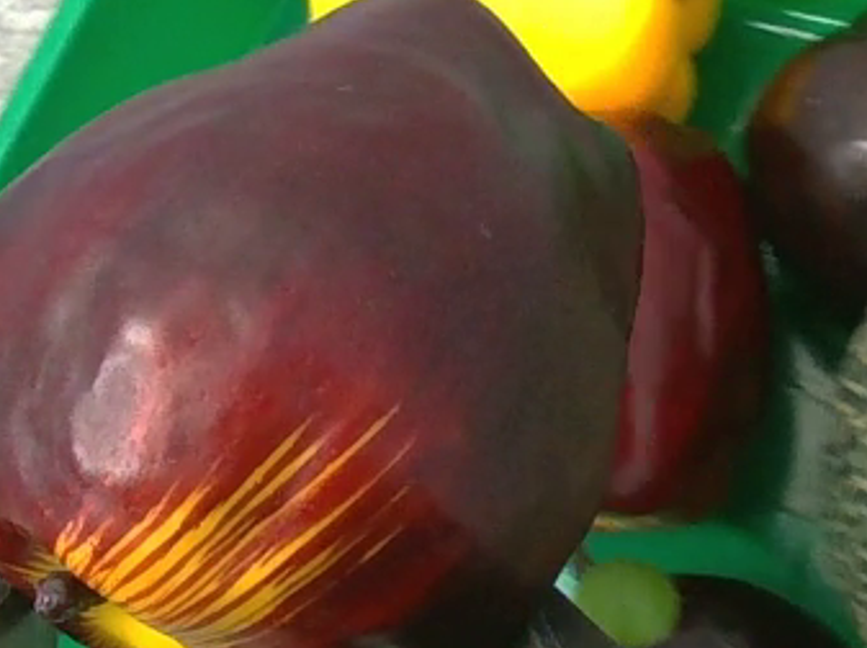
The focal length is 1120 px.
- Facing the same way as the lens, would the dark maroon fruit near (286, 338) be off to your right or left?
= left
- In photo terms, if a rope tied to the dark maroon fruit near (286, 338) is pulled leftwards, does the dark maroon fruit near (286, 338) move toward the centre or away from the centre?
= away from the centre
